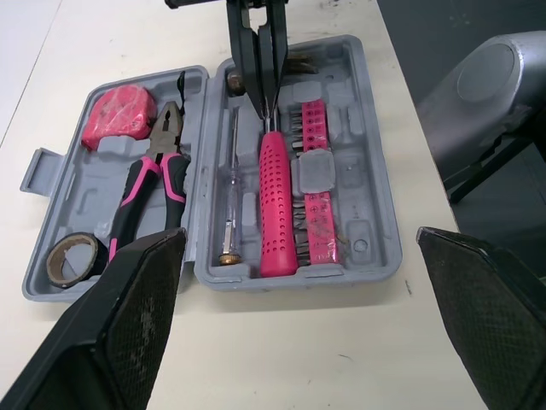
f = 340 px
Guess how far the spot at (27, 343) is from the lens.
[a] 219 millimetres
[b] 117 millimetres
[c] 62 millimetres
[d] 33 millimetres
[a] 219 millimetres
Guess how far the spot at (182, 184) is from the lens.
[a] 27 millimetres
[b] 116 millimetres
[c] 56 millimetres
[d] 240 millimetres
[d] 240 millimetres
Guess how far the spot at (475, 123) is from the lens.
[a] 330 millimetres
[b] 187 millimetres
[a] 330 millimetres
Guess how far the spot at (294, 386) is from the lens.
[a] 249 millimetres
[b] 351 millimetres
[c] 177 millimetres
[c] 177 millimetres
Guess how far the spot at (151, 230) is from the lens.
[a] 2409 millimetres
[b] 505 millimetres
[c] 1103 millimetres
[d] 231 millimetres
[d] 231 millimetres
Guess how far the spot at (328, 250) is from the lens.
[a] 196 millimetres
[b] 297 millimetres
[a] 196 millimetres
